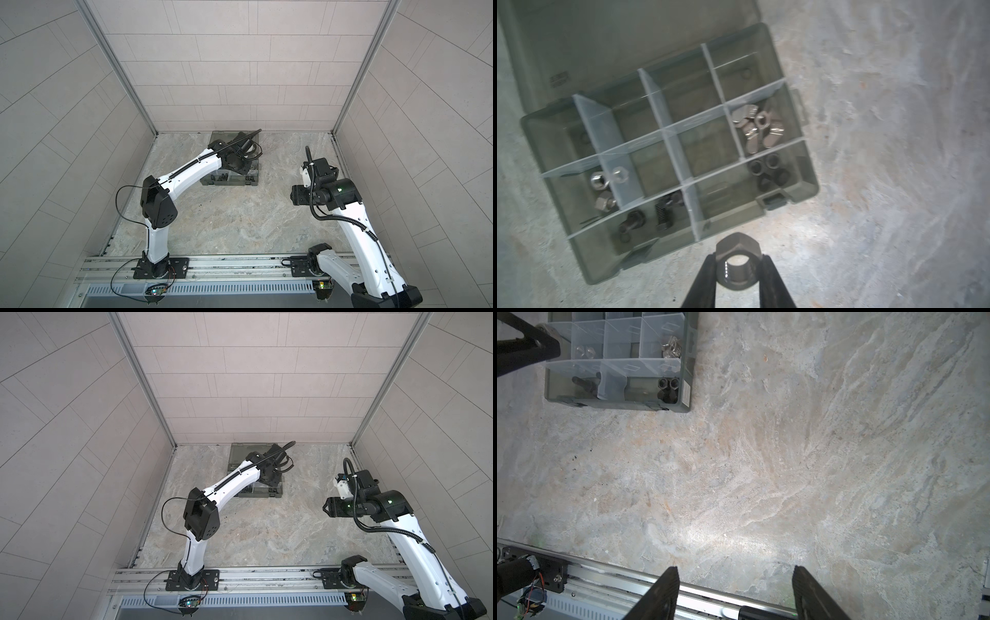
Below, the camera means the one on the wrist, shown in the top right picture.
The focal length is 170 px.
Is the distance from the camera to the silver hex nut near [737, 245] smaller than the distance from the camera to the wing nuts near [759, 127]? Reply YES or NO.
YES

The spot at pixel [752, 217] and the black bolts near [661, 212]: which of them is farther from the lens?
the black bolts near [661, 212]

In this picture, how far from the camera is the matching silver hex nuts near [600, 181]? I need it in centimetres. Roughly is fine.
24 cm

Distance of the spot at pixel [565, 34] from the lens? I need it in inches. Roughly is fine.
9 in

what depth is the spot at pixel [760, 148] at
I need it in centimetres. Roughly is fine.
24 cm

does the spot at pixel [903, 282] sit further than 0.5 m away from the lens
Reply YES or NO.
NO

